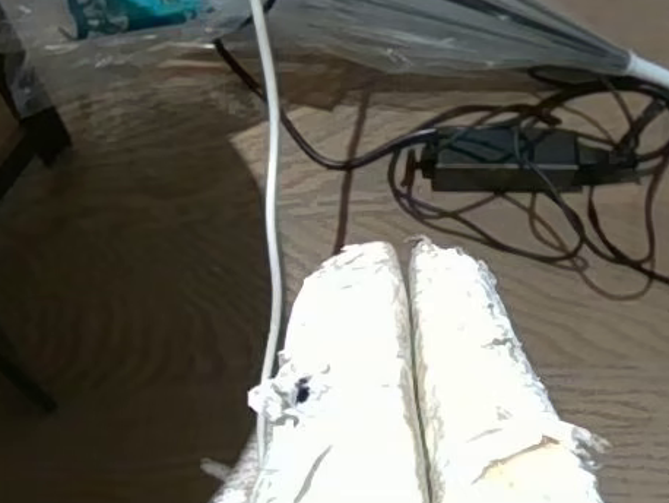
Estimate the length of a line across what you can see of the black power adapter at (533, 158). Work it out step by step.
Real size ≈ 15.9 cm
Edge pixels: (419, 158), (617, 158)
Apparent size = 617 − 419 = 198 px
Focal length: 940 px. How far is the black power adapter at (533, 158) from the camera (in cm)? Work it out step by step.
Depth = focal length × real size ÷ apparent size = 940 × 15.9 ÷ 198 = 75.5 cm
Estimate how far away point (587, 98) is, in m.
0.79
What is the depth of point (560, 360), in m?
0.71
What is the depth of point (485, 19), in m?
0.73
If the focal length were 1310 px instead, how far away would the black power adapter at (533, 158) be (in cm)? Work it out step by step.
Depth = focal length × real size ÷ apparent size = 1310 × 15.9 ÷ 198 = 105.2 cm
